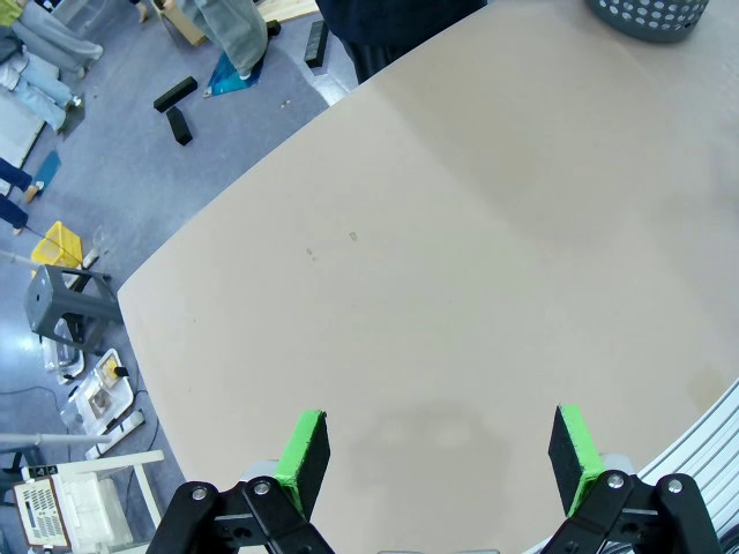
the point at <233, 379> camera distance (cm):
50
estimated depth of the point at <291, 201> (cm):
53
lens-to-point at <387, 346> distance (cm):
45
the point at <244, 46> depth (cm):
172
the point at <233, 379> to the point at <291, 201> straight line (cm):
24
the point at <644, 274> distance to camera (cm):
37
